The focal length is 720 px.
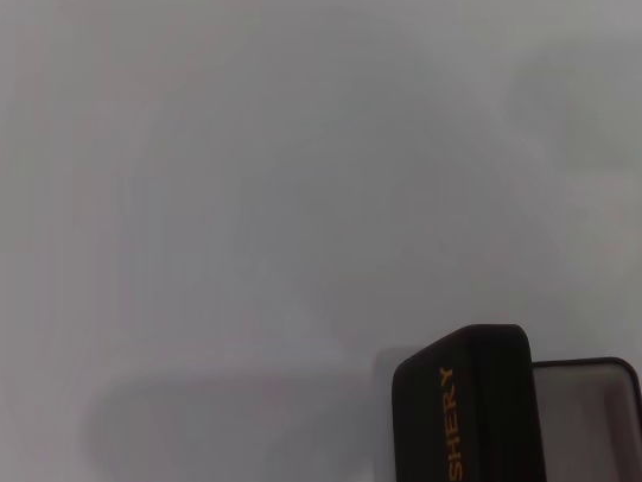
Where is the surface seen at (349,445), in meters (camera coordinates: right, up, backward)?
(0.017, -0.122, -0.432)

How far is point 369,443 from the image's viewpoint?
0.43 meters

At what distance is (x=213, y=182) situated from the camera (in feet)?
1.57

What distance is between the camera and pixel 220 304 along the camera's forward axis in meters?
0.45

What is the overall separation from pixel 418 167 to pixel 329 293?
105mm

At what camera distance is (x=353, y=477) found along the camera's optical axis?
0.43 m

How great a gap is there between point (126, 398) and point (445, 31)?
0.33 m

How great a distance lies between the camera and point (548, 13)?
517 millimetres

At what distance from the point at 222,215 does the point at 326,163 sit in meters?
0.08

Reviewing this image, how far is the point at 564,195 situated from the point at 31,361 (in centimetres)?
35.3

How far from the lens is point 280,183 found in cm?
47.8

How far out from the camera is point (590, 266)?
0.47 m

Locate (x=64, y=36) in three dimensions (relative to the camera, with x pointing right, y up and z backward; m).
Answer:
(-0.180, 0.144, -0.514)

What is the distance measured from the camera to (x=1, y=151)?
48.7 centimetres

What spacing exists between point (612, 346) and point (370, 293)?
0.15 meters

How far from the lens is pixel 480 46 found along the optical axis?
0.51 meters

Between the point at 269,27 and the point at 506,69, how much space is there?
168 millimetres

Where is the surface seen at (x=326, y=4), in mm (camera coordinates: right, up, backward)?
(4, 170, -519)
